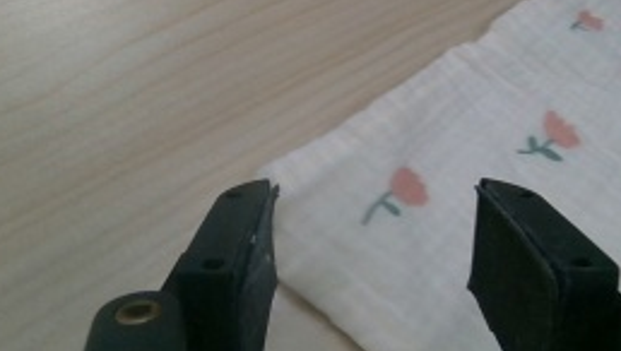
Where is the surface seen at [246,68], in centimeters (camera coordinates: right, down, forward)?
(-2.3, -3.9, 19.3)

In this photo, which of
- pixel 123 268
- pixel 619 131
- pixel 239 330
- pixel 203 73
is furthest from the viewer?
pixel 619 131

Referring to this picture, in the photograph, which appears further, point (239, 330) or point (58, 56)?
point (58, 56)

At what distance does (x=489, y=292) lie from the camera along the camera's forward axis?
0.307ft

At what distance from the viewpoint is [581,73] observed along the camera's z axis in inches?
8.99

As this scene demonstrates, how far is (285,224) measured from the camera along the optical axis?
0.159 m

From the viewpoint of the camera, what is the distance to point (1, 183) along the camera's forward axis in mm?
151

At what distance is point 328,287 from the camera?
15.1 cm

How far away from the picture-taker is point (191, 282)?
72mm

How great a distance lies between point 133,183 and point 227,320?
0.321 feet

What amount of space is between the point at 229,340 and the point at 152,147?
0.107m

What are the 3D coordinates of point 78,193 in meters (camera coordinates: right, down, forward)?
(-0.067, 0.005, 0.153)

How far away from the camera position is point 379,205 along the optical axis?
0.557 ft

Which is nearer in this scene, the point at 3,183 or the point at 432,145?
the point at 3,183

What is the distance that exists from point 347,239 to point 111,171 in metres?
0.074

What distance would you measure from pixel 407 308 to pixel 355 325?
0.68 inches

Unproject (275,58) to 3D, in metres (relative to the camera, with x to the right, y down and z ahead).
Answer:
(-0.013, -0.044, 0.198)

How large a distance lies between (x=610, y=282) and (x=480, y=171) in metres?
0.120

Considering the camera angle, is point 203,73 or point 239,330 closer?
point 239,330

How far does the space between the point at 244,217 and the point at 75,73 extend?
4.71 inches

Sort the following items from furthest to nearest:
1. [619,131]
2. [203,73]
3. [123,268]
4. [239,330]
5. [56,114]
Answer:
1. [619,131]
2. [203,73]
3. [56,114]
4. [123,268]
5. [239,330]

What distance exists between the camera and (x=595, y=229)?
0.592ft

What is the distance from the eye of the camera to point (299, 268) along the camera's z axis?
153 millimetres
